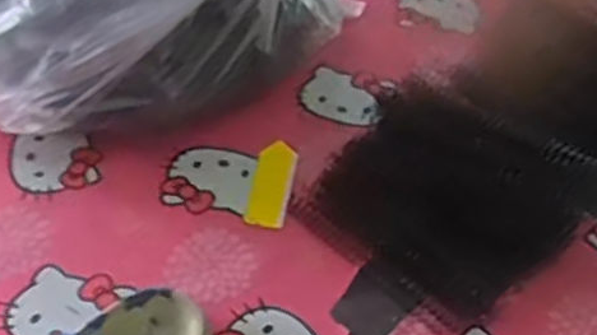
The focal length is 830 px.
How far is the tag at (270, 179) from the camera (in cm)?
65.1
